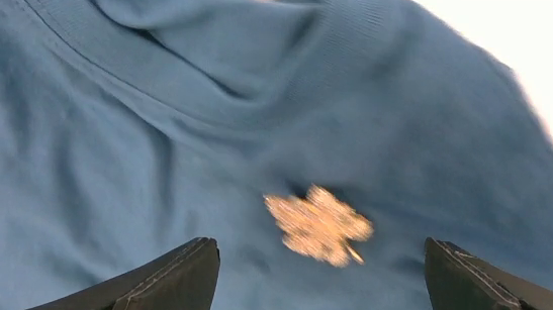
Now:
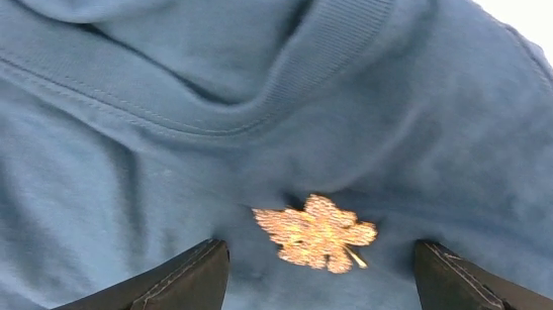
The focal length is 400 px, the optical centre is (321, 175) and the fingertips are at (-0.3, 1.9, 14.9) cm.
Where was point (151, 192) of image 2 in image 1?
[181, 176]
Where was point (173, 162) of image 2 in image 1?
[201, 149]
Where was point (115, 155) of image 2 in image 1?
[156, 141]
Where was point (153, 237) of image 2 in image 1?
[178, 215]
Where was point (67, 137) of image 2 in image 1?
[120, 124]
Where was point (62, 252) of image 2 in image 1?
[103, 220]
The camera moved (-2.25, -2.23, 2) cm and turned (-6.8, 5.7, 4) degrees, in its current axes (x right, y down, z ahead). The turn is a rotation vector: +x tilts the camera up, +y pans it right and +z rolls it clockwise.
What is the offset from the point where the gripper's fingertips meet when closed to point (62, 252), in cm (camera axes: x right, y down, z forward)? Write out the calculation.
Same point in image 1: (103, 220)
Lens distortion: small
Without the rotation = (103, 220) rotated by (6.8, -5.7, -4) degrees = (53, 191)
Parallax in y = 191 − 252 = -61 px
Pixels from centre = 191 − 175 = 16 px
Depth = (focal length × move down − pixels from centre × move ahead) / parallax = (400 × (-2.23) − 16 × 2) / (-61) = (-892 − 32) / (-61) = -924 / (-61) = 15.1 cm
Right of the camera ≈ -9.9 cm
Down from the camera ≈ 3.0 cm
From the fingertips = (right, down, depth) − fingertips = (-9.9, 3.0, 15.1) − (-0.3, 1.9, 14.9) = (-9.6, 1.1, 0.2) cm
Would the fingertips close on that exact spot? no
